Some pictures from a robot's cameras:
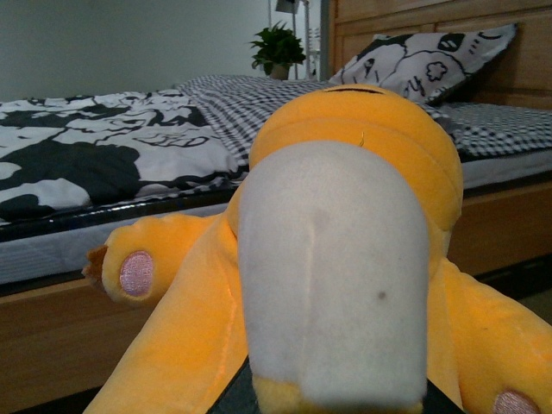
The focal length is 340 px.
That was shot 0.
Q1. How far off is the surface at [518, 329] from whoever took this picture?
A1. Approximately 11 cm.

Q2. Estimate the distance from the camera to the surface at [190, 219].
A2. I'd estimate 15 cm.

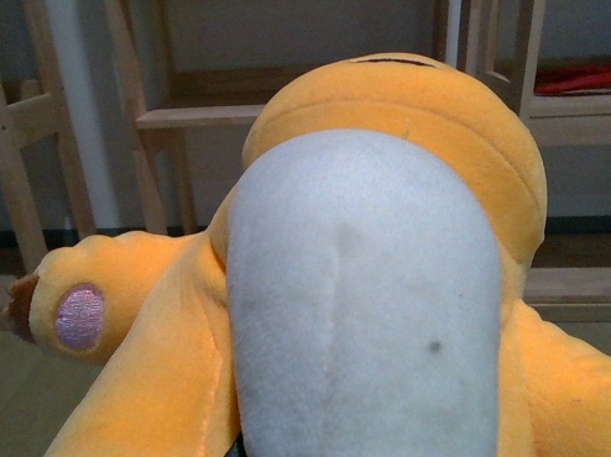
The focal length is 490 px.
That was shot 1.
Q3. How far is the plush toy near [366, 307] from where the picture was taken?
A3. It's about 7 cm away.

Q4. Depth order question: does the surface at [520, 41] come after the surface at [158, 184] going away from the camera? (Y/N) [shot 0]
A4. Y

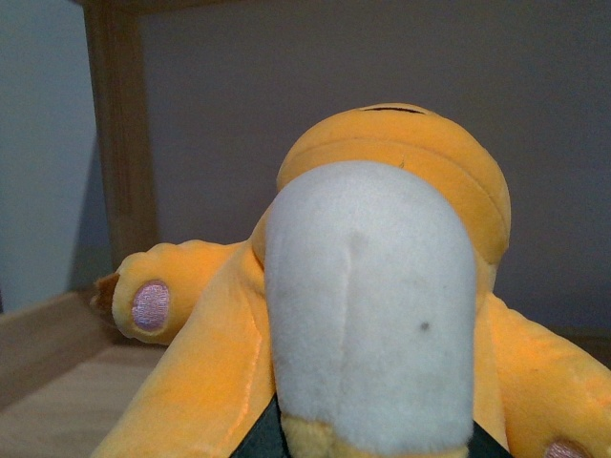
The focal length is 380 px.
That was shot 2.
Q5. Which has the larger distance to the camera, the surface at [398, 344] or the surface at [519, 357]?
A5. My answer is the surface at [519, 357].

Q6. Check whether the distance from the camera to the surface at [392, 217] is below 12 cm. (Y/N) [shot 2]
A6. Y

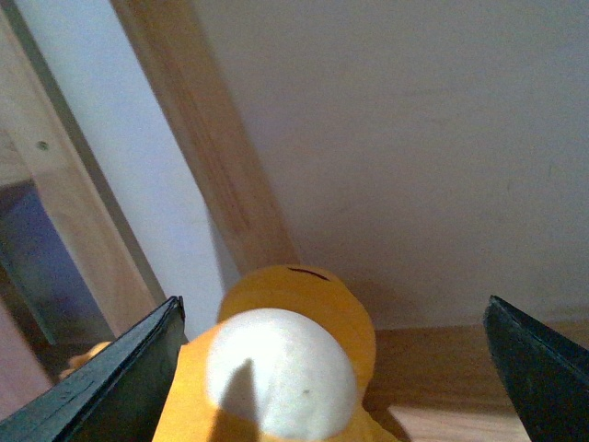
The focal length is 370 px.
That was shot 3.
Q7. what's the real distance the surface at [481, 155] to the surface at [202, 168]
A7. Estimated: 22 cm.

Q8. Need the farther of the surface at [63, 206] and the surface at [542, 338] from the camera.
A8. The more distant is the surface at [63, 206].

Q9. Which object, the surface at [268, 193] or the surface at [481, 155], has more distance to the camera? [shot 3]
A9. The surface at [268, 193], I'd say.

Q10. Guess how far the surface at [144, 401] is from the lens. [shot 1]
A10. The depth is 9 cm.

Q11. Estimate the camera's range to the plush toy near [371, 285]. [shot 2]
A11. It's 7 cm away.

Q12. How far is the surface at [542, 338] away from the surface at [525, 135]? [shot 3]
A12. It comes to 21 cm.

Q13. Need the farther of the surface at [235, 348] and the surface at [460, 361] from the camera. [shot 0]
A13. The more distant is the surface at [460, 361].

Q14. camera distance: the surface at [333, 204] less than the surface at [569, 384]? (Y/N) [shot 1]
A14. Y

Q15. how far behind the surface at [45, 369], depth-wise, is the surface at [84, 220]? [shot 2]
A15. My estimate is 19 cm.

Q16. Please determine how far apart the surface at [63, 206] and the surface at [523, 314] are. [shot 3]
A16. I'd say 57 cm.

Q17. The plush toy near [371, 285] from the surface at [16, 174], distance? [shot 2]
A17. It comes to 68 cm.

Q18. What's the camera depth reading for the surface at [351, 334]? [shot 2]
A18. That's 7 cm.

